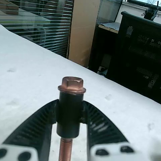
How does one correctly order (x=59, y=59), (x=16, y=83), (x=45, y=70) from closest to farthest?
(x=16, y=83) < (x=45, y=70) < (x=59, y=59)

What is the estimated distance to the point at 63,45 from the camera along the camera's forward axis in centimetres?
127.2

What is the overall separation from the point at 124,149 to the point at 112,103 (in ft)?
0.945

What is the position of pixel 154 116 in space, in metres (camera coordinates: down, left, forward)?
(0.084, -0.174, 0.363)

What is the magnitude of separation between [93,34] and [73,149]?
129.4 cm

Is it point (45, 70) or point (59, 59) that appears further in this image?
point (59, 59)

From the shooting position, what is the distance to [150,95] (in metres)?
0.573

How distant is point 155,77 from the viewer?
53.7cm

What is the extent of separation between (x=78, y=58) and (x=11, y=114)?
1.107 m

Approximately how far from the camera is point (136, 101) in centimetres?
39.8

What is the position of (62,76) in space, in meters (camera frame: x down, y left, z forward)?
(-0.011, 0.048, 0.411)

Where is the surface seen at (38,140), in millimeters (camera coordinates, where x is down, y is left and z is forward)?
(33, 24, 84)

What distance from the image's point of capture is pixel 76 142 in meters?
0.243

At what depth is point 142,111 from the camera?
367 mm

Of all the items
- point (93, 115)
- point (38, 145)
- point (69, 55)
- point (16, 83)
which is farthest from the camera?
point (69, 55)

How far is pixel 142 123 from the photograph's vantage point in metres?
0.329

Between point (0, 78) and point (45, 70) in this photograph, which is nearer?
point (0, 78)

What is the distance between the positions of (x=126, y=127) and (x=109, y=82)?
0.173 metres

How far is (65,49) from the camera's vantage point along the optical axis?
1.261 meters

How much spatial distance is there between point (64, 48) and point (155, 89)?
876mm

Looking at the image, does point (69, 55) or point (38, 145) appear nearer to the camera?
point (38, 145)

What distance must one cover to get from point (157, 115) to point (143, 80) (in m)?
0.214

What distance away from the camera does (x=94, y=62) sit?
5.645 ft
